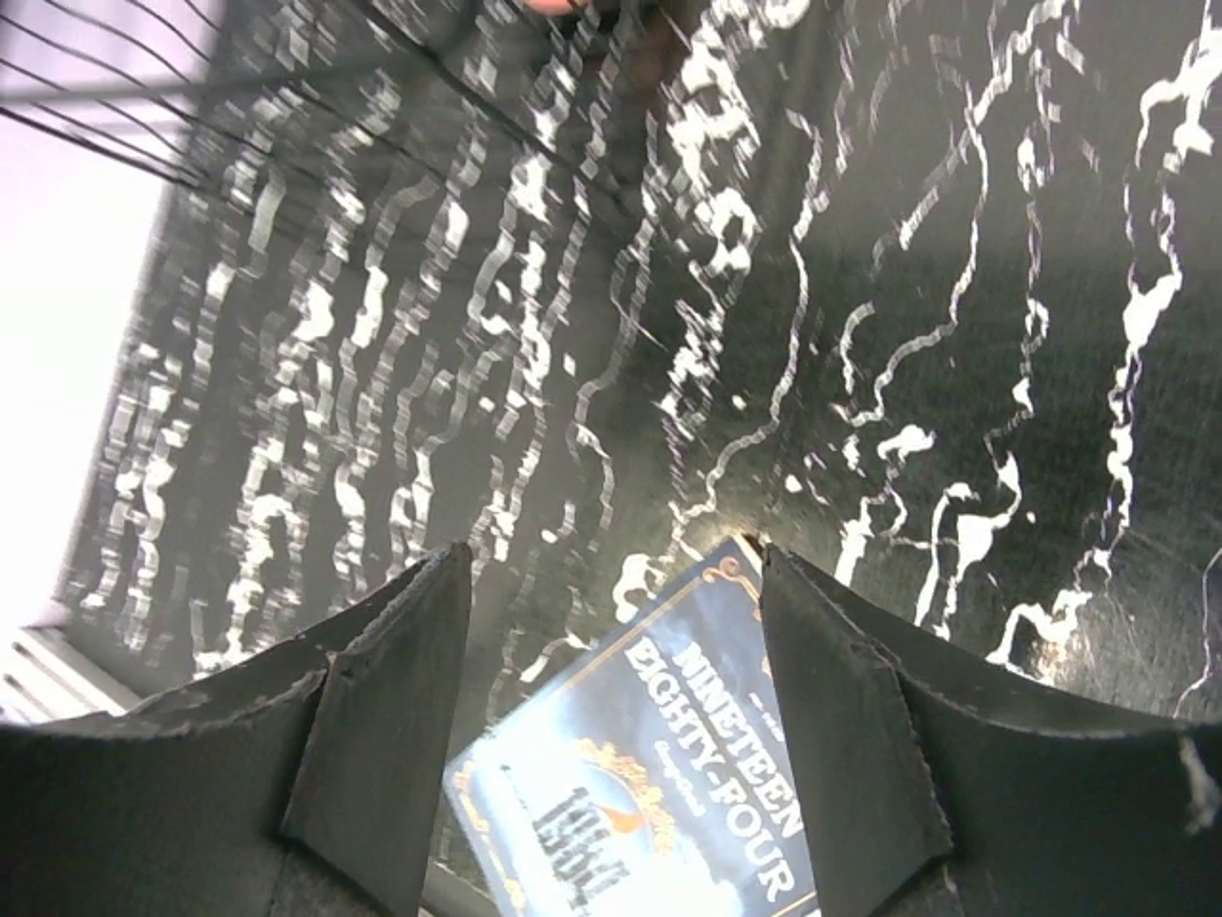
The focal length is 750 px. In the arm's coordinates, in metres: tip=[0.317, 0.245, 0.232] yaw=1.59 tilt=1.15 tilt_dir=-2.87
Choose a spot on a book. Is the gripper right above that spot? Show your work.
Book: pixel (631, 791)
Going straight down, the gripper lands at: (851, 599)
Gap right in the picture ≈ -0.104 m
Gap up in the picture ≈ -0.086 m
Picture right, in the arm's axes = (cos(yaw), sin(yaw)) = (cos(1.59), sin(1.59)) = (-0.019, 1.000)
Picture up, in the arm's axes = (-sin(yaw), cos(yaw)) = (-1.000, -0.019)
Move = gap right × picture right + gap up × picture up = -0.104 × (-0.019, 1.000) + (-0.086) × (-1.000, -0.019) = (0.088, -0.102) m
Target = tip + move = (0.317, 0.245) + (0.088, -0.102) = (0.405, 0.143) m
Distance to move = √(0.088² + (-0.102)²) = 0.135 m
Lined up (within 0.02 m)? 0.135 ≥ 0.02, so no
